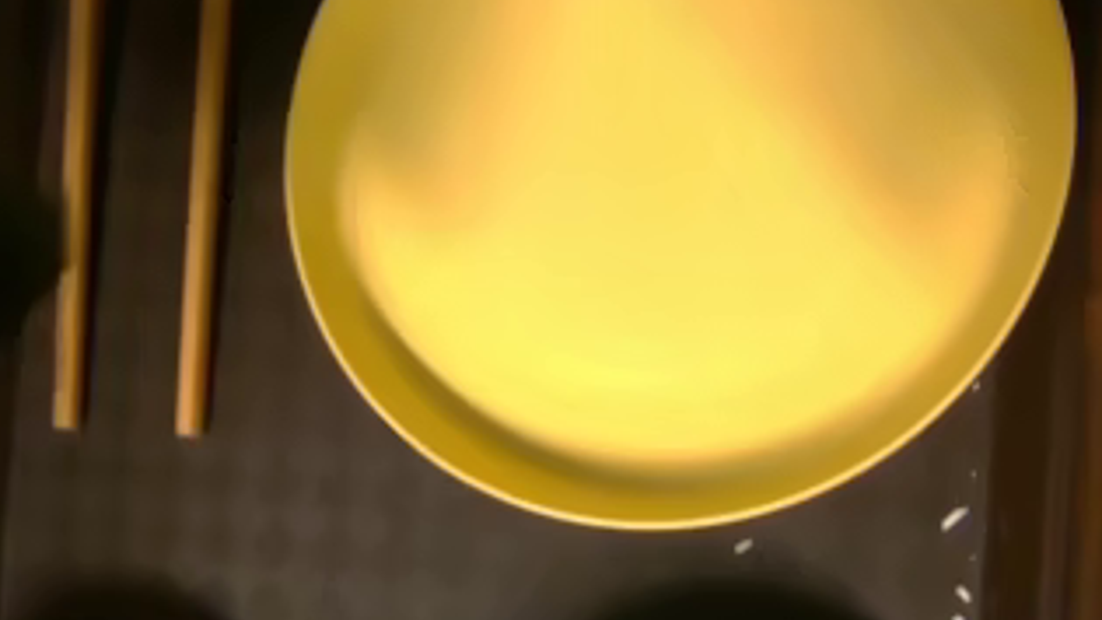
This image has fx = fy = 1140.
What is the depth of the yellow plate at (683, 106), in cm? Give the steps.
Actual span: about 18.5 cm
Opposite edges: (288, 152), (1068, 152)
Span in the image = 1068 - 288 = 780 px
Distance from the camera = focal length * actual span / span in the image = 1140 * 18.5 / 780 = 27.0 cm
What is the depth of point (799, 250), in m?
0.27
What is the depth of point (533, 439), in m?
0.29
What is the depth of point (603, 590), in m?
0.28
